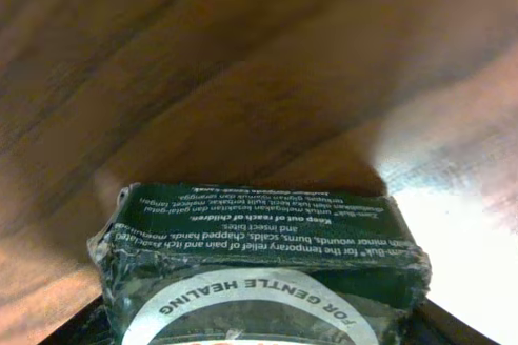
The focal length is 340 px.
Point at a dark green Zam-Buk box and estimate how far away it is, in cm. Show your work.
Pixel: (263, 279)
Opposite edges: (102, 277), (430, 277)
Span in pixels = 430 - 102 = 328 px
True span ≈ 6.3 cm
Depth = focal length · true span / span in pixels = 340 · 6.3 / 328 = 6.5 cm
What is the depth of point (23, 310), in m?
0.107
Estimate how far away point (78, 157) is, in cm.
8.0
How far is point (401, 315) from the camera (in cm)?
6.8
